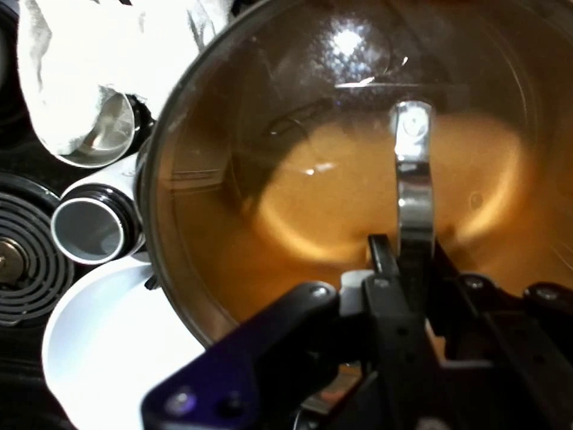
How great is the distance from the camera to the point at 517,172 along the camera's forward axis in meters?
0.20

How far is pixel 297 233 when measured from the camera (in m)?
0.22

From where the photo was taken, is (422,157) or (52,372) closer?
(422,157)

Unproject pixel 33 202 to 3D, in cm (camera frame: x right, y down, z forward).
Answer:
(-30.9, -1.5, 56.4)

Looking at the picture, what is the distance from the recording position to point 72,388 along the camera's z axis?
1.740ft

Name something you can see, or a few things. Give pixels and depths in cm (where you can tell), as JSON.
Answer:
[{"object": "glass lid", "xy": [348, 89]}, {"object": "metal lid handle", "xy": [414, 149], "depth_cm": 15.4}]

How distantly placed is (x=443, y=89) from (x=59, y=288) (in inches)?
22.18

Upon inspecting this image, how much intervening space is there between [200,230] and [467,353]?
0.13 metres

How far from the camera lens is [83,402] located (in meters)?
0.54

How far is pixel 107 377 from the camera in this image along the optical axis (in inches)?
22.61

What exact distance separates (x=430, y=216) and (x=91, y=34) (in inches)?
16.99

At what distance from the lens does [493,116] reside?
197 millimetres

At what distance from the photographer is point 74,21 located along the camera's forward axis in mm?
456

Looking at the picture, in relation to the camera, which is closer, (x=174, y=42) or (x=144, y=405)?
(x=144, y=405)

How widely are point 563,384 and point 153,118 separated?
468 mm

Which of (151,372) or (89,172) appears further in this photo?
(151,372)

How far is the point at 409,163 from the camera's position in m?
0.15

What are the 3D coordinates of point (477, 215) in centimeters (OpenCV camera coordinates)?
(9.5, 0.0, 21.1)
